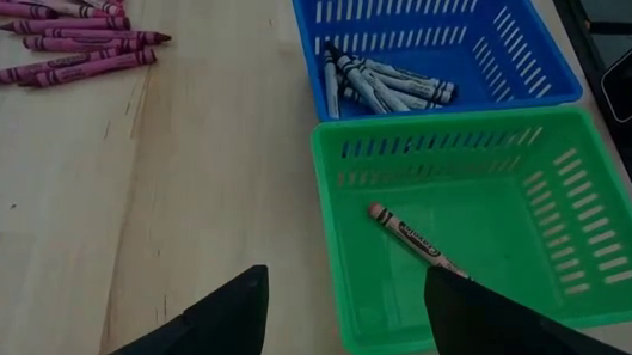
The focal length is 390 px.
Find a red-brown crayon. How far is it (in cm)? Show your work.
Pixel: (59, 77)
Opposite edges: (19, 85), (154, 54)
Size in the image = sqrt((154 - 19)**2 + (85 - 54)**2) = 139 px
Physical size ~ 9.2 cm
Distance from the camera = focal length * physical size / size in the image = 390 * 9.2 / 139 = 25.8 cm
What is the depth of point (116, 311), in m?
0.205
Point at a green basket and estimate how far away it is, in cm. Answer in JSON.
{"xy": [497, 179], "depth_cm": 24.9}
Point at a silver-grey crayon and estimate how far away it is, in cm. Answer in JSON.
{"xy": [330, 71], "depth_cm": 26.3}
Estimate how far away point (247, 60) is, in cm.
28.7
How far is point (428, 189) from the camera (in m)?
0.246
